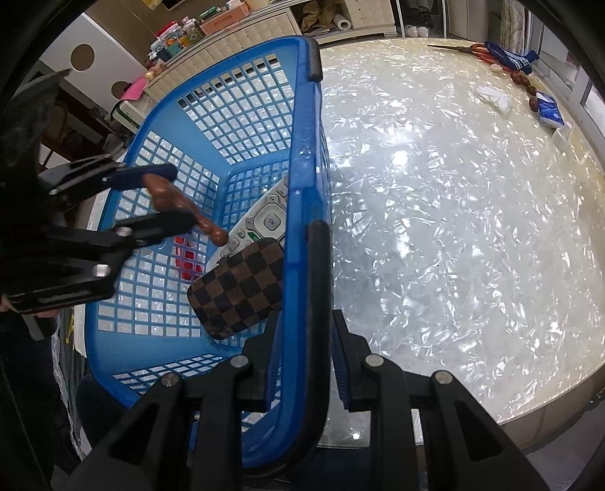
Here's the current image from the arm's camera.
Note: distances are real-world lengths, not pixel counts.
**Q: distance between point (466,135) and point (280,218)?**
about 0.250 m

**Q: distance between point (302,438) and point (385,294)?**
about 0.163 m

**Q: distance between point (223,289) and point (156,238)?**
about 0.103 m

